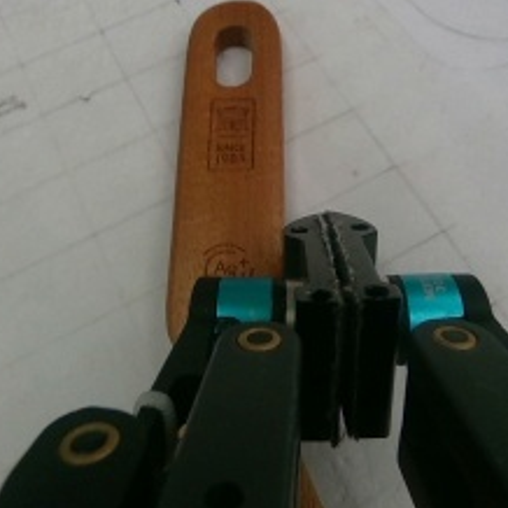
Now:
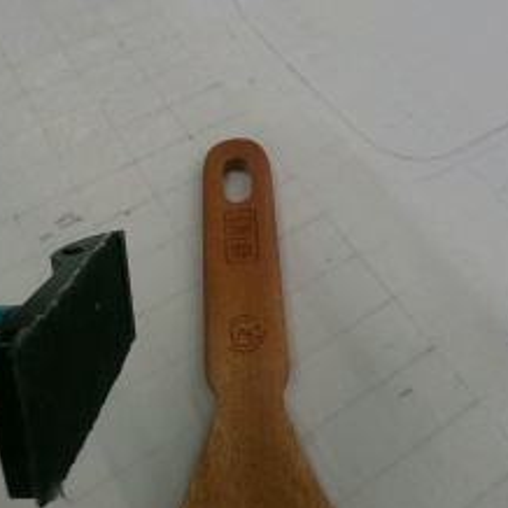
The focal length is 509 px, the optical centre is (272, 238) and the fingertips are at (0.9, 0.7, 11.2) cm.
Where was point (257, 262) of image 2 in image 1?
[251, 170]
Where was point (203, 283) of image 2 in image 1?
[176, 196]
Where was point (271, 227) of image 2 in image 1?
[275, 123]
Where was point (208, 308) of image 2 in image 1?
[178, 232]
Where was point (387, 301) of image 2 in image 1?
[434, 235]
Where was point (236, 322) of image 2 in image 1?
[214, 254]
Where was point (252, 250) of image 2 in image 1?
[246, 153]
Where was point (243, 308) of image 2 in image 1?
[226, 235]
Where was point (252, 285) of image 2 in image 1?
[242, 202]
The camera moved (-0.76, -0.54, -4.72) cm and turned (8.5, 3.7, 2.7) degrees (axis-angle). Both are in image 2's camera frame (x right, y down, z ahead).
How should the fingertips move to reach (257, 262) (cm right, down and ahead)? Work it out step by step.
Match in image 1: (251, 170)
Lens distortion: small
Without the rotation = (251, 170) rotated by (-8.5, -3.7, -2.7) degrees = (217, 248)
Parallax in x = 217 − 257 = -40 px
Pixels from centre = 217 − 272 = -55 px
Depth = (focal length × move right − pixels from centre × move ahead) ÷ parallax = (509 × (-0.76) − (-55) × (-4.72)) ÷ (-40) = (-386.84 − 259.6) ÷ (-40) = -646.44 ÷ (-40) = 16.2 cm
Right of the camera = (x − centre x) × depth ÷ focal length = (257 − 272) × 16.2 ÷ 509 = -0.5 cm
Down from the camera = (y − centre y) × depth ÷ focal length = (262 − 238) × 16.2 ÷ 509 = 0.8 cm
Offset = (right, down, depth) − fingertips = (-0.5, 0.8, 16.2) − (0.9, 0.7, 11.2) = (-1.4, 0.1, 5.0) cm
Would closing now pinch that exact spot? no
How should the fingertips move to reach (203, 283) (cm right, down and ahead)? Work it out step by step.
Match in image 1: (176, 196)
Lens distortion: small
Without the rotation = (176, 196) rotated by (-8.5, -3.7, -2.7) degrees = (141, 277)
Parallax in x = 141 − 203 = -62 px
Pixels from centre = 141 − 272 = -131 px
Depth = (focal length × move right − pixels from centre × move ahead) ÷ parallax = (509 × (-0.76) − (-131) × (-4.72)) ÷ (-62) = (-386.84 − 618.32) ÷ (-62) = -1005.16 ÷ (-62) = 16.2 cm
Right of the camera = (x − centre x) × depth ÷ focal length = (203 − 272) × 16.2 ÷ 509 = -2.2 cm
Down from the camera = (y − centre y) × depth ÷ focal length = (283 − 238) × 16.2 ÷ 509 = 1.4 cm
Offset = (right, down, depth) − fingertips = (-2.2, 1.4, 16.2) − (0.9, 0.7, 11.2) = (-3.1, 0.7, 5.0) cm
Would closing now pinch that exact spot? no
